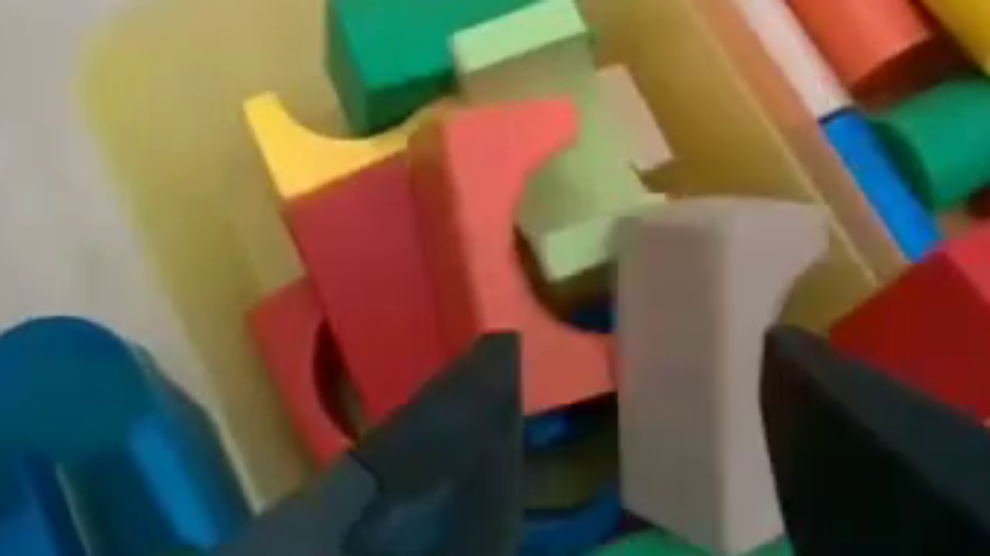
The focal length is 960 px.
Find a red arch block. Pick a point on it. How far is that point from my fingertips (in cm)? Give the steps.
Where the fingertips would meet: pixel (639, 392), depth ≈ 10.9 cm
Red arch block: pixel (478, 150), depth ≈ 18.8 cm
Forward = object depth - fingertip depth = 18.8 - 10.9 = 7.9 cm
Right of the fingertips ≈ -2.4 cm
Down from the fingertips ≈ -3.4 cm
Straight-line distance = √(forward² + right² + down²) = √(7.9² + (-2.4)² + (-3.4)²) = 8.9 cm
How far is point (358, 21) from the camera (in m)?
0.220
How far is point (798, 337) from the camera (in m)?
0.103
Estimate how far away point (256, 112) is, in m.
0.234
